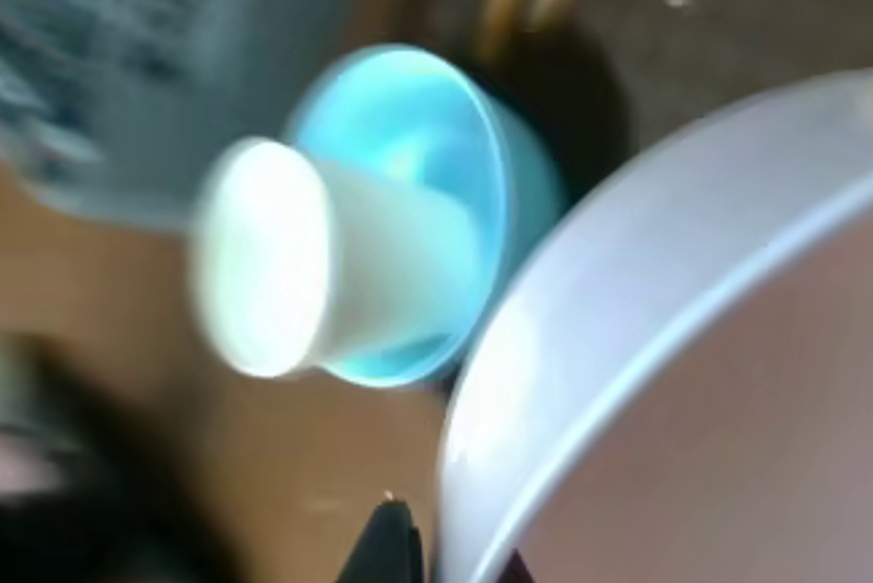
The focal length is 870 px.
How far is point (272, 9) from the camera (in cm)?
39.1
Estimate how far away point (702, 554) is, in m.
0.127
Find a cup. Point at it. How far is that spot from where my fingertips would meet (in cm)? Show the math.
Where the fingertips would meet: pixel (414, 574), depth: about 9.5 cm
Cup: pixel (331, 245), depth: about 26.3 cm
Ahead = object depth - fingertip depth = 26.3 - 9.5 = 16.8 cm
Right of the fingertips: about -2.5 cm
Down from the fingertips: about -3.7 cm
Straight-line distance = sqrt(ahead^2 + right^2 + down^2) = sqrt(16.8^2 + (-2.5)^2 + (-3.7)^2) = 17.4 cm
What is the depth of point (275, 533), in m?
0.397
